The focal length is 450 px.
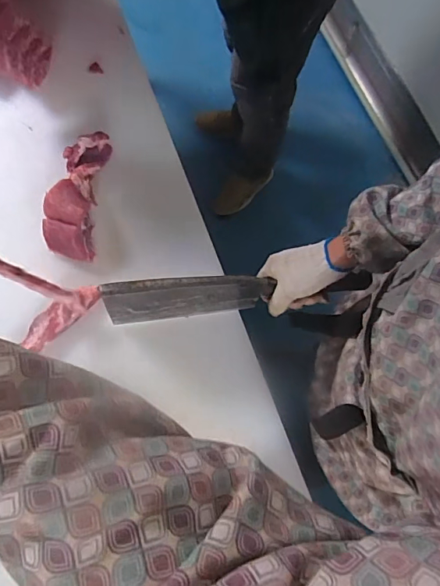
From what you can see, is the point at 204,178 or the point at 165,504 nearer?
the point at 165,504

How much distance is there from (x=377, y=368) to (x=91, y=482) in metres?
0.301

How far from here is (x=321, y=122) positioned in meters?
1.677

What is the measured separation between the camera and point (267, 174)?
1.607 meters

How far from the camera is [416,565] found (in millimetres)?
216

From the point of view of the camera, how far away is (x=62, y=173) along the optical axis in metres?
0.802

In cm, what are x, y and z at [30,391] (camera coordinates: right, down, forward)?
(-11.5, 6.0, 27.3)

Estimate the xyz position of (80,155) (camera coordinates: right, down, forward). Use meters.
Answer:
(-0.232, -0.229, 0.750)

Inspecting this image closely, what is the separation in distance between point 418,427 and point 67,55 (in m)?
0.799

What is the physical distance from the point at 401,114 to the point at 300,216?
0.532m

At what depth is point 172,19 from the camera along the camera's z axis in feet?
5.502

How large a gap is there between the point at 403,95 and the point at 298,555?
178.7 cm

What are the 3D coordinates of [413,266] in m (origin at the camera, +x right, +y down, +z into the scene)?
(0.198, -0.027, 0.460)

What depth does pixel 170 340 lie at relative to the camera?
0.742 meters

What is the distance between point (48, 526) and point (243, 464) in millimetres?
125

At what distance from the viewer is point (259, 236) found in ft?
5.475

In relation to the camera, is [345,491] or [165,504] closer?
[165,504]

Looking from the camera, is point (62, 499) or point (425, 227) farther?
point (425, 227)

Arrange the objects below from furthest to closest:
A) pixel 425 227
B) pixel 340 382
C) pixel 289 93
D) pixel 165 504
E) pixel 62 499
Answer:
1. pixel 289 93
2. pixel 340 382
3. pixel 425 227
4. pixel 165 504
5. pixel 62 499

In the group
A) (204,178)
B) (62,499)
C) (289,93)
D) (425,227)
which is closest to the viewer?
(62,499)

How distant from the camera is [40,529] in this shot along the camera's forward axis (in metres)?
0.235

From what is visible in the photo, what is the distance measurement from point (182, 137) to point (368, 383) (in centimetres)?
133.5

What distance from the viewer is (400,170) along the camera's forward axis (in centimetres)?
166.7
